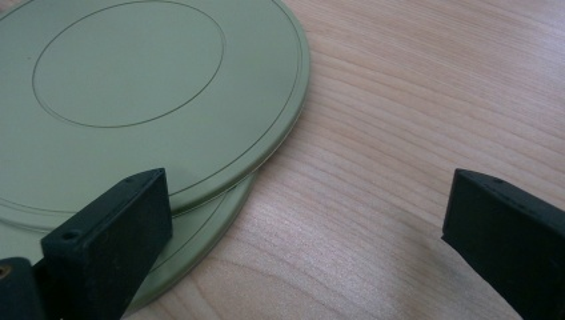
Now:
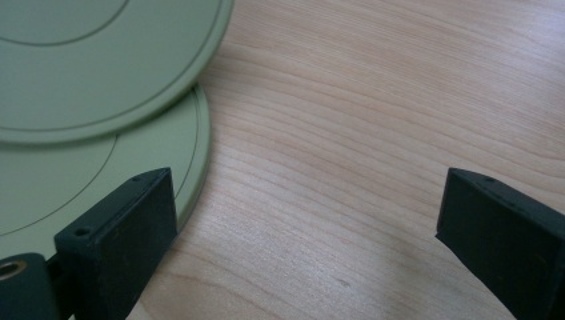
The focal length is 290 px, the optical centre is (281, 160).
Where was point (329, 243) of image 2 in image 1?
[390, 240]
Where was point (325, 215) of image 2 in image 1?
[385, 210]
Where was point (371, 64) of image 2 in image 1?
[429, 54]
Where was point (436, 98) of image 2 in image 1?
[500, 93]
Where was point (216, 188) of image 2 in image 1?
[271, 176]
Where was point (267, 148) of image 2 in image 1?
[322, 137]
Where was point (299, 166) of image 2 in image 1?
[356, 157]
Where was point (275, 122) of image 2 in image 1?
[329, 110]
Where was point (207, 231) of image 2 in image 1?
[262, 219]
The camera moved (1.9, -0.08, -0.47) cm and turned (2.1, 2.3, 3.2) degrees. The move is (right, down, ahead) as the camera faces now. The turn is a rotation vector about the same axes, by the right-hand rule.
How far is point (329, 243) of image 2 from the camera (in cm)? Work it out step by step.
Match in image 1: (390, 240)
Lens distortion: small
Corrected for the turn = (390, 240) rotated by (-2.1, -2.3, -3.2) degrees = (383, 244)
Disparity in x = 383 - 329 = 54 px
Pixels from centre = 383 - 281 = 102 px
Depth = (focal length × move right - pixels from centre × move ahead) / disparity = (290 × 1.9 - 102 × (-0.47)) / 54 = (551 - (-47.94)) / 54 = 598.94 / 54 = 11.1 cm
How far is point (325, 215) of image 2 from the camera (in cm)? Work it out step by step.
Match in image 1: (385, 210)
Lens distortion: small
Corrected for the turn = (385, 210) rotated by (-2.1, -2.3, -3.2) degrees = (376, 215)
Disparity in x = 376 - 325 = 51 px
Pixels from centre = 376 - 281 = 95 px
Depth = (focal length × move right - pixels from centre × move ahead) / disparity = (290 × 1.9 - 95 × (-0.47)) / 51 = (551 - (-44.65)) / 51 = 595.65 / 51 = 11.7 cm
